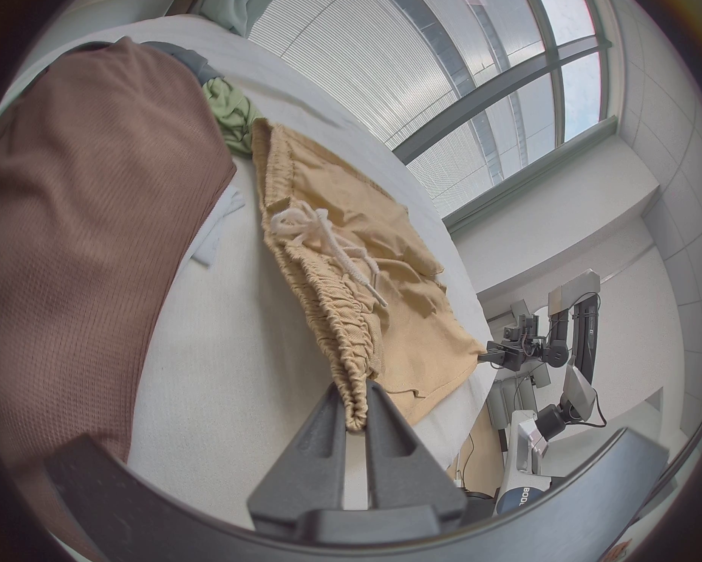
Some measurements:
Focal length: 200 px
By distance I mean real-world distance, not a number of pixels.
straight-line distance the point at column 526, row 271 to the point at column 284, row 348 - 2233 millimetres.
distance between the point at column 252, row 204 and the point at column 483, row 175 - 2081 millimetres.
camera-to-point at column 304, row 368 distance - 147 millimetres.
